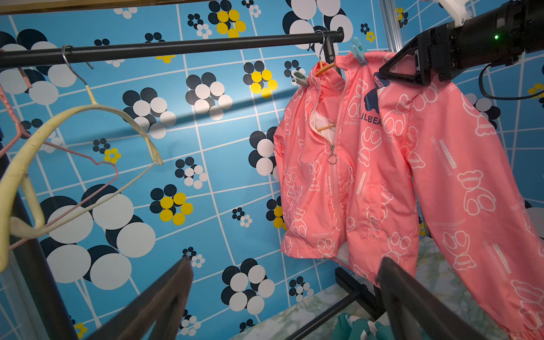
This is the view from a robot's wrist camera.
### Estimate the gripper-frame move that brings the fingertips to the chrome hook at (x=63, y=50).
Left: 0.302 m, up: 0.096 m and forward: 0.237 m

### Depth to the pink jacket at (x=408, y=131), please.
About 0.329 m

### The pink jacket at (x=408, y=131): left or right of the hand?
Right

